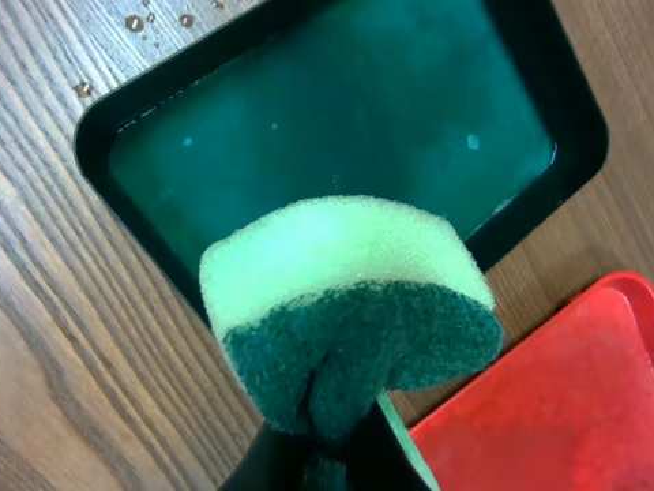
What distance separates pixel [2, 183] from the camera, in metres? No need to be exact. Pixel [2, 183] sits about 0.21 m away.
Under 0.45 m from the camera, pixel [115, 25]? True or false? True
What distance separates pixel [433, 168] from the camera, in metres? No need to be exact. I'd estimate 0.29 m.
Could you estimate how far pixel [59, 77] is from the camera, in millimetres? Pixel [59, 77] sits about 218 mm away.
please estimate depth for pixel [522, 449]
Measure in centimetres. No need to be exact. Maybe 33 cm.
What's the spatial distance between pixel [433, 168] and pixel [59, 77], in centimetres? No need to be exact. About 22 cm apart.
